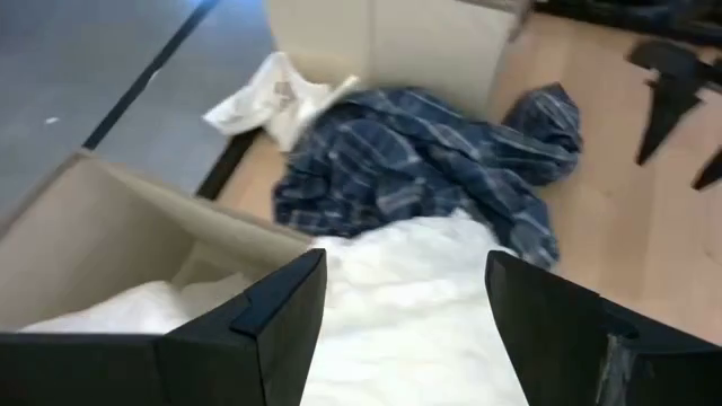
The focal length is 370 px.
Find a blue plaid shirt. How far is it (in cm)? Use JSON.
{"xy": [395, 161], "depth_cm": 38.7}
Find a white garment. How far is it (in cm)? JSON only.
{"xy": [279, 103], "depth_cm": 49.5}
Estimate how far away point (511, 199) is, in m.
0.352
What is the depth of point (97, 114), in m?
1.732
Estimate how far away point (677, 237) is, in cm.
42.5
